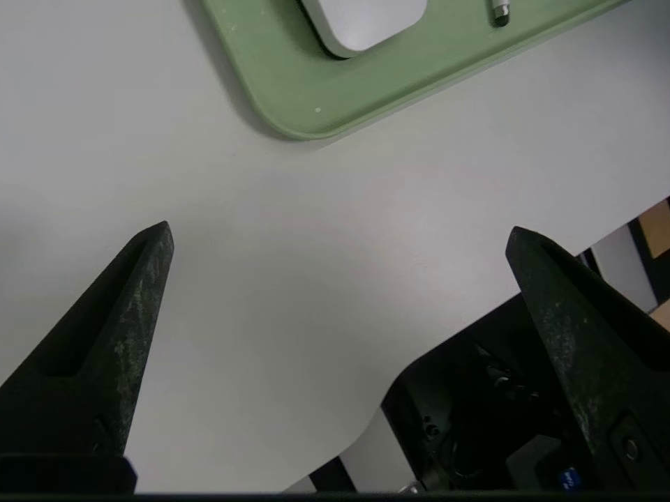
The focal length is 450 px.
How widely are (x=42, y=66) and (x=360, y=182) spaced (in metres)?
0.169

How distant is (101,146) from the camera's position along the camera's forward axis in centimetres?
21.1

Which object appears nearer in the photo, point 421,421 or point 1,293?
point 1,293

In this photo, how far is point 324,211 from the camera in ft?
0.829

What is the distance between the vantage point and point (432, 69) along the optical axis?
0.269 m

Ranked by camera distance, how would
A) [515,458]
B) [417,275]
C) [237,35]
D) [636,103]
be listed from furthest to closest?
[515,458] > [636,103] > [417,275] > [237,35]

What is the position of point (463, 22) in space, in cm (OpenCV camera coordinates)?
(7.7, -13.7, 27.5)

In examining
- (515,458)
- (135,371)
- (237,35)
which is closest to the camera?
(135,371)

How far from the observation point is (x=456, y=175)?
0.282m

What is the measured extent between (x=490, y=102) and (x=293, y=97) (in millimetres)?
129

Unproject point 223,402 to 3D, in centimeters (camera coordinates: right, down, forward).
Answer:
(-6.0, 8.1, 23.7)

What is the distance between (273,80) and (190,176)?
67 millimetres

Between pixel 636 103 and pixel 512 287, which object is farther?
pixel 636 103

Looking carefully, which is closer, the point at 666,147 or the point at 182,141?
the point at 182,141

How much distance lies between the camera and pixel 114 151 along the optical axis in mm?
213

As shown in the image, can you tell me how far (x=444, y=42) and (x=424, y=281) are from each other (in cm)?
14.2

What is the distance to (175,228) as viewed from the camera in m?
0.225

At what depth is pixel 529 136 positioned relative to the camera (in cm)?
30.0

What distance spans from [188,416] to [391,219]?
15.7 cm

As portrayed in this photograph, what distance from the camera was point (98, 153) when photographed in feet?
0.689

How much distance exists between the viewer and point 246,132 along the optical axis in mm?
235

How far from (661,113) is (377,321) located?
263 millimetres

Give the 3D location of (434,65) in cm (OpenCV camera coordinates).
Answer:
(5.8, -10.9, 26.9)
